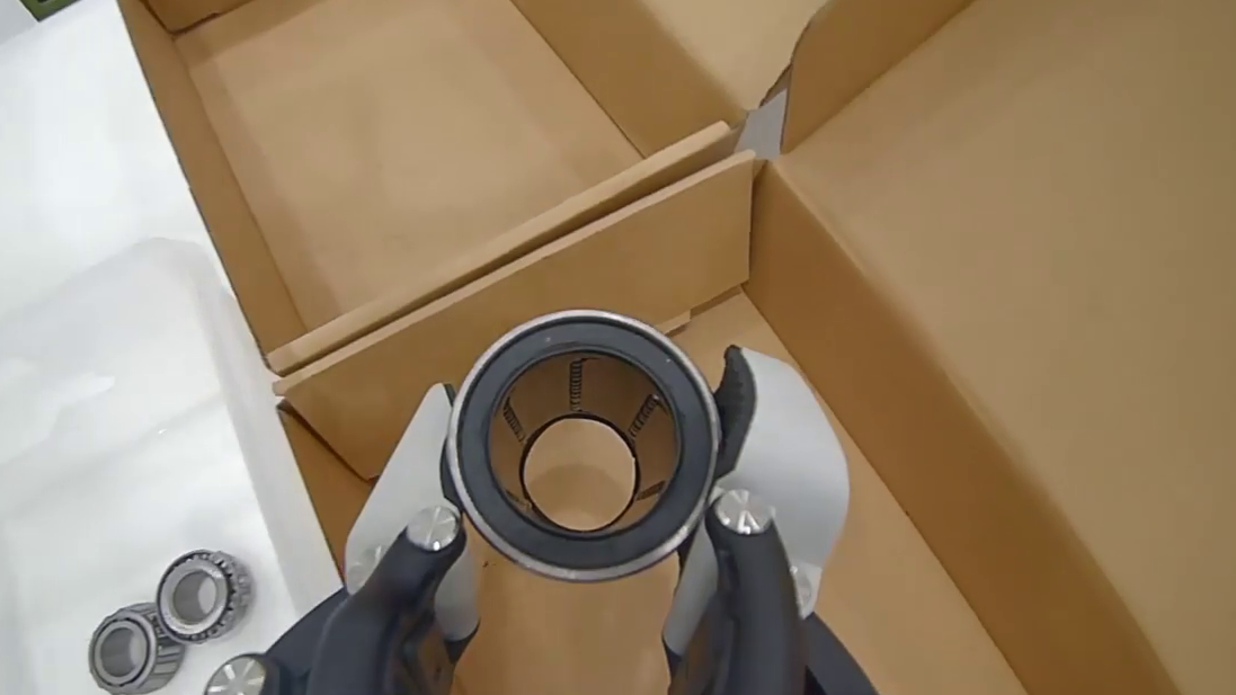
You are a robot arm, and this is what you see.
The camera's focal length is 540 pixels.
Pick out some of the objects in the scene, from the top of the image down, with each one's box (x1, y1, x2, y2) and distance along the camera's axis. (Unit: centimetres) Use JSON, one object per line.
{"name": "metal cylinder", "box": [446, 311, 720, 581], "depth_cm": 10.6}
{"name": "metal cylinder", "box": [155, 551, 254, 643], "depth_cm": 23.1}
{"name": "metal cylinder", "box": [88, 604, 184, 695], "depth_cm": 22.1}

